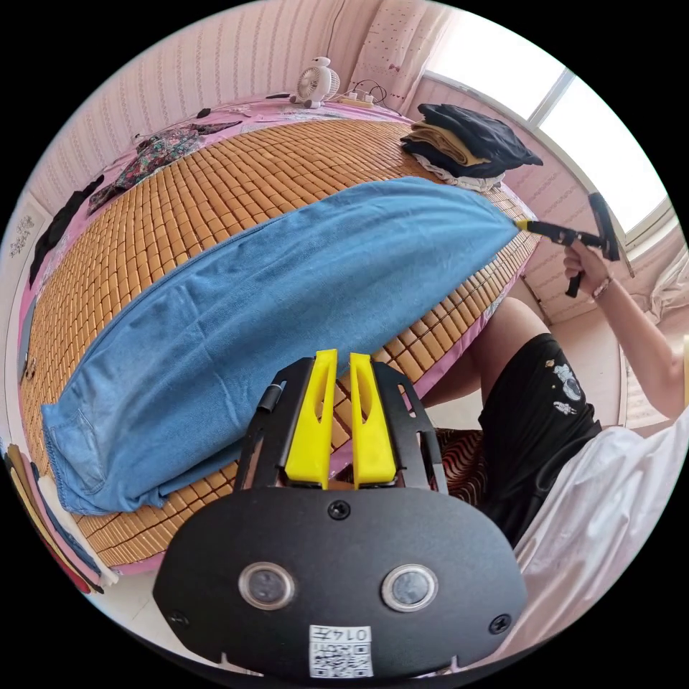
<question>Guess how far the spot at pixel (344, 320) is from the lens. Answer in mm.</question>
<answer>Roughly 216 mm from the viewpoint.</answer>
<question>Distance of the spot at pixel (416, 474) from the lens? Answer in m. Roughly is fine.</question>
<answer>I'd say 0.06 m.</answer>
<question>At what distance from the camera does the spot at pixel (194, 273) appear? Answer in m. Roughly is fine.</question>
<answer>0.21 m.</answer>
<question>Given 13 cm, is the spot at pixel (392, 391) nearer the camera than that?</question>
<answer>Yes</answer>
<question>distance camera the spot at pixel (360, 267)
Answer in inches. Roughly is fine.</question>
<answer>It's about 9 in away.</answer>
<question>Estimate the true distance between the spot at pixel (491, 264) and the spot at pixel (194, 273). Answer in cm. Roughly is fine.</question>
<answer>51 cm</answer>
